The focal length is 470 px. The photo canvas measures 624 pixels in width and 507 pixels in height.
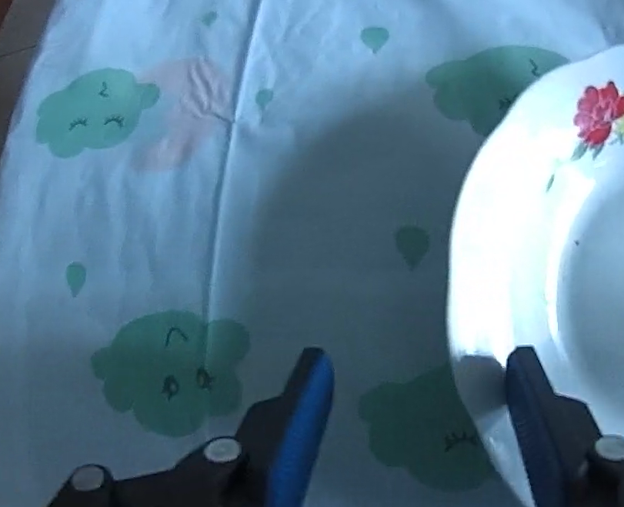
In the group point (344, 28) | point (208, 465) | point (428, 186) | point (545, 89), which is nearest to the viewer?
point (208, 465)

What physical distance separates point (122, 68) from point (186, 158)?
0.214 ft

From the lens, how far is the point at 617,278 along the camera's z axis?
13.6 centimetres

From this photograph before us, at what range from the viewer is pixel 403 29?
171 millimetres

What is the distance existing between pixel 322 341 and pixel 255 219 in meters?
0.048

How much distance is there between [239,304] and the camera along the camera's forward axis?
0.161 meters

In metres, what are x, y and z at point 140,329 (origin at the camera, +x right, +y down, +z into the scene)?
(-0.065, 0.028, 0.168)

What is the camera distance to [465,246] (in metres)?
0.121

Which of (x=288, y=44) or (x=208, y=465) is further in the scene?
(x=288, y=44)

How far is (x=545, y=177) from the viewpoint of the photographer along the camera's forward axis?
5.20 inches

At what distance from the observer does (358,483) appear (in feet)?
0.464

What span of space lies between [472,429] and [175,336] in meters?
0.107

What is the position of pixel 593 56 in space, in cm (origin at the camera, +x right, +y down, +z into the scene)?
(9.0, -6.6, 12.5)

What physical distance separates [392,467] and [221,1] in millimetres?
203

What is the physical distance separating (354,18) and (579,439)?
0.172m

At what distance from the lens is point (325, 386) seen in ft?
0.361

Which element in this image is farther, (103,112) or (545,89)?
(103,112)

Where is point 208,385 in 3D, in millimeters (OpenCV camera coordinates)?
(-38, 45, 158)

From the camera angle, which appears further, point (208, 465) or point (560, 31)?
point (560, 31)

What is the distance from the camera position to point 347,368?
15.0 cm

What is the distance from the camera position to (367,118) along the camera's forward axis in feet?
0.544

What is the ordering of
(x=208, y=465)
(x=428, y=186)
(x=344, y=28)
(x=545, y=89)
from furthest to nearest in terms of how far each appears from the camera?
1. (x=344, y=28)
2. (x=428, y=186)
3. (x=545, y=89)
4. (x=208, y=465)

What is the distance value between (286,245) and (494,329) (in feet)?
0.247
